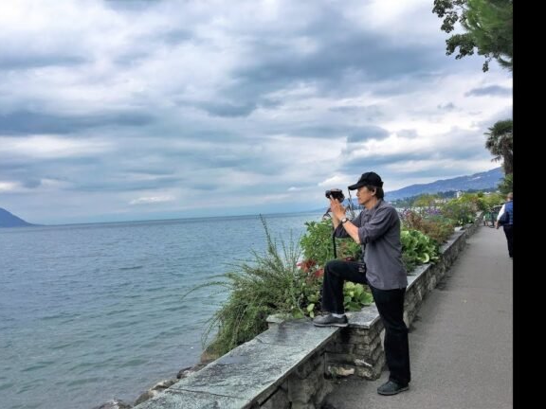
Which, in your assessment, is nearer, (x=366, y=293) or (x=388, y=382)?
(x=388, y=382)

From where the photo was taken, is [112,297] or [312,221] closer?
[312,221]

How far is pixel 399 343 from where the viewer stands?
4.38 m

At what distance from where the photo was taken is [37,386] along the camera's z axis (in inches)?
326

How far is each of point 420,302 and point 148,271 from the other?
18.9m

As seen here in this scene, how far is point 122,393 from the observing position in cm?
717

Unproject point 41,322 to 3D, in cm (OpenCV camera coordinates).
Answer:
(-738, 376, 1460)

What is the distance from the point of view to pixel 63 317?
14.9 meters

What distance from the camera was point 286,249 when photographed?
21.4 feet

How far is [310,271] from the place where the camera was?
614cm

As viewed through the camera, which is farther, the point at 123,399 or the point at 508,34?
the point at 508,34

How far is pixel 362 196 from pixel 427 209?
48.2 ft

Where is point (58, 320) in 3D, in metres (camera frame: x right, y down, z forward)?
(-6.82, 3.69, 14.59)

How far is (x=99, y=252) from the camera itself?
47913mm

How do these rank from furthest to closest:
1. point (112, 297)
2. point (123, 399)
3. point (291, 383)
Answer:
point (112, 297) → point (123, 399) → point (291, 383)

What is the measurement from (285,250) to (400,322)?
218cm

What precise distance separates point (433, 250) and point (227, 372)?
7.28m

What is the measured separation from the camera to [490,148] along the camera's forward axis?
40941mm

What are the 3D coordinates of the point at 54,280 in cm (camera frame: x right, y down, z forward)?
(-1278, 447, 2687)

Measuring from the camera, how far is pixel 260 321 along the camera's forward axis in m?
5.61

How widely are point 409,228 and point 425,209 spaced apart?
6.66 m

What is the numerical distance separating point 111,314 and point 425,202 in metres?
14.0

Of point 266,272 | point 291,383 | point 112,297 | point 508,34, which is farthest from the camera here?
point 112,297
